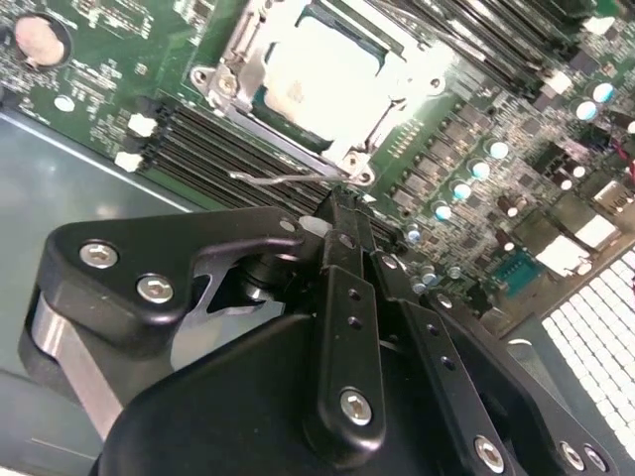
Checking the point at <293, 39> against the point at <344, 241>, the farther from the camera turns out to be the point at <293, 39>.
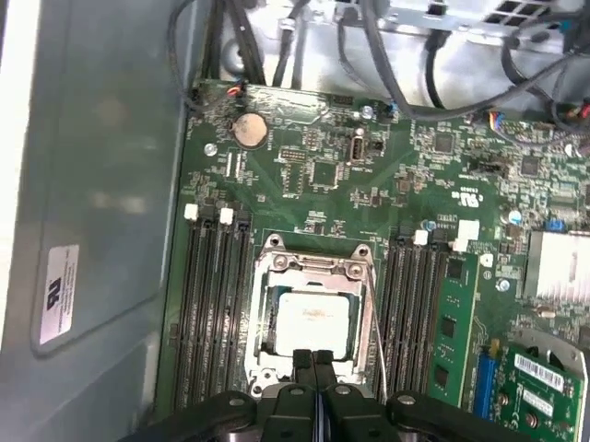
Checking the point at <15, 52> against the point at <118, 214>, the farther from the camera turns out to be the point at <118, 214>.
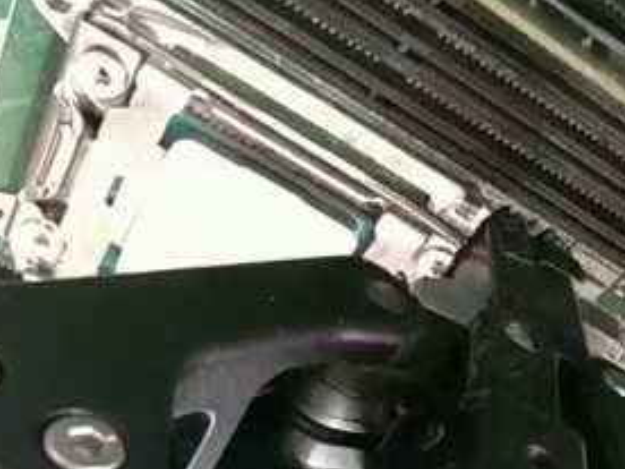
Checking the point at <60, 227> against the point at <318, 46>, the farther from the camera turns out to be the point at <60, 227>.
